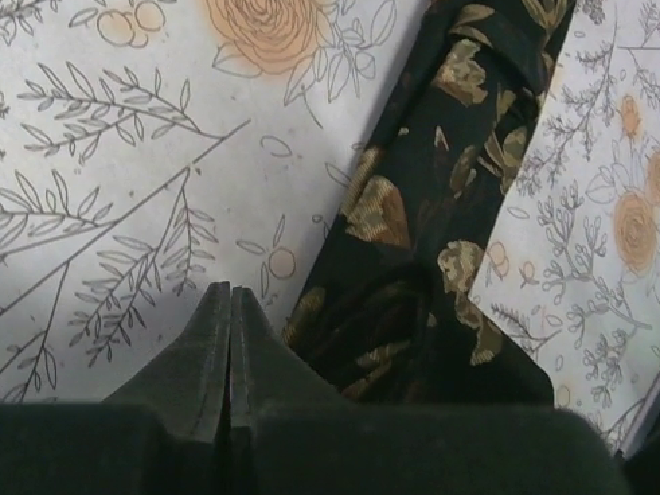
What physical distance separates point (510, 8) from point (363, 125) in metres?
0.07

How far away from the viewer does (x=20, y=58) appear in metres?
0.12

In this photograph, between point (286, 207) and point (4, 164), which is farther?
point (286, 207)

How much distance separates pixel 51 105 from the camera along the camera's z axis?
0.411 ft

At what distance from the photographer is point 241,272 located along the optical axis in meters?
0.16

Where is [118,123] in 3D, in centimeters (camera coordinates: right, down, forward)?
(-5.2, -3.1, 13.6)

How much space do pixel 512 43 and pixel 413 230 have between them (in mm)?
78

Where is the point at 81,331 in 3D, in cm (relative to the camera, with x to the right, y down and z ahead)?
(-5.8, 2.0, 12.8)

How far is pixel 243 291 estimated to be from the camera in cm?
13.9

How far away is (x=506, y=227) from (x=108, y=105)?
159mm

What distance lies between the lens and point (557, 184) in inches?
10.18

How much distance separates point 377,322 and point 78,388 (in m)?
0.08

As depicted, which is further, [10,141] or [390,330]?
[390,330]

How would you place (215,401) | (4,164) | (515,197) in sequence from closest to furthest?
1. (215,401)
2. (4,164)
3. (515,197)

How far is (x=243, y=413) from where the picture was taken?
72mm

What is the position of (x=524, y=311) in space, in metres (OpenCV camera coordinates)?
(0.074, 0.025, 0.239)

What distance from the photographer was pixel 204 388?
8.2cm

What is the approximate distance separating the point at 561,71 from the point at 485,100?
0.08 m

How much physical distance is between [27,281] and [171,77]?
6.3cm

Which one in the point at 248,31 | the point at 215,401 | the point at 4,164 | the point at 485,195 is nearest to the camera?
the point at 215,401

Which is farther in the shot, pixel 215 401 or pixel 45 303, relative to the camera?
pixel 45 303

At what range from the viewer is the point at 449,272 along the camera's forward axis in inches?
7.74

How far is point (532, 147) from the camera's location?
0.25 m
